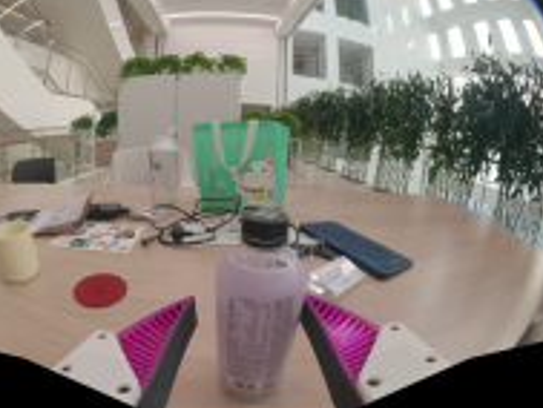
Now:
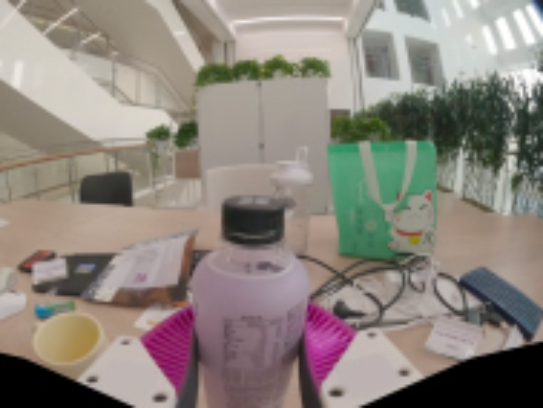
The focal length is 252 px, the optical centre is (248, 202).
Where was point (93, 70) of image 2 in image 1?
[30, 58]
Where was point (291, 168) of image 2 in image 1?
[161, 141]
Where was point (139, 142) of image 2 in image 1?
[64, 131]
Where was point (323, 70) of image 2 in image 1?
[240, 67]
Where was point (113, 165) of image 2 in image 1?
[40, 153]
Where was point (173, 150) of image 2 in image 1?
[94, 139]
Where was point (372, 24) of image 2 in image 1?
[305, 24]
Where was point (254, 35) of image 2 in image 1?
[185, 29]
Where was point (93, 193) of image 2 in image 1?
[23, 174]
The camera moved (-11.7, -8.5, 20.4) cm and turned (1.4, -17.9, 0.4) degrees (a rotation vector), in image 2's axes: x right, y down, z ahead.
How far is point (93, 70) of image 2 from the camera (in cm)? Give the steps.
In image 1: (30, 58)
Lens distortion: too large to triangulate
Depth ~ 336.0 cm
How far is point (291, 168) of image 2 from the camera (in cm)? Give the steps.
In image 1: (161, 141)
Lens distortion: too large to triangulate
Depth ~ 50.1 cm
